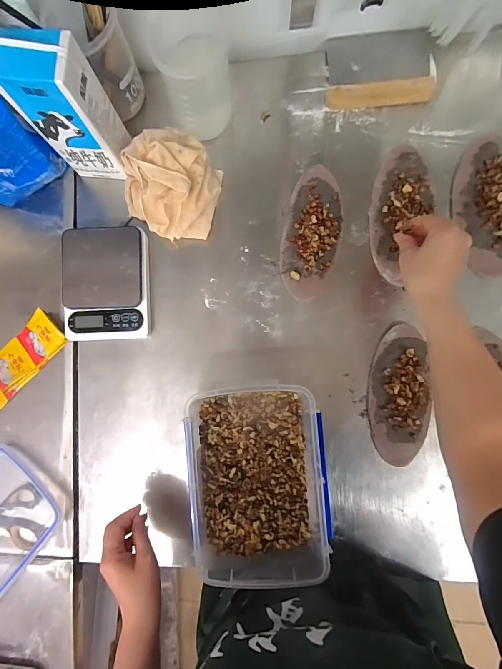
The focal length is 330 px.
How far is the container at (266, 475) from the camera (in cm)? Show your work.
Edges: (257, 385), (257, 589)
Actual span ≈ 29.2 cm
Span in pixels = 589 − 385 = 204 px
Distance from the camera = focal length × actual span / span in pixels = 330 × 29.2 / 204 = 47.2 cm
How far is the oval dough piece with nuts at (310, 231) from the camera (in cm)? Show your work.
Edges: (326, 167), (296, 298)
Actual span ≈ 20.3 cm
Span in pixels = √((326 − 296)² + (298 − 167)²) = 134 px
Distance from the camera = focal length × actual span / span in pixels = 330 × 20.3 / 134 = 50.0 cm
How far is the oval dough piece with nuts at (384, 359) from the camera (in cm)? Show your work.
Edges: (398, 322), (397, 467)
Actual span ≈ 21.2 cm
Span in pixels = √((398 − 397)² + (467 − 322)²) = 145 px
Distance from the camera = focal length × actual span / span in pixels = 330 × 21.2 / 145 = 48.2 cm
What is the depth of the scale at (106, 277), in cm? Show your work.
Edges: (106, 227), (106, 339)
Actual span ≈ 17.8 cm
Span in pixels = 339 − 227 = 112 px
Distance from the camera = focal length × actual span / span in pixels = 330 × 17.8 / 112 = 52.4 cm
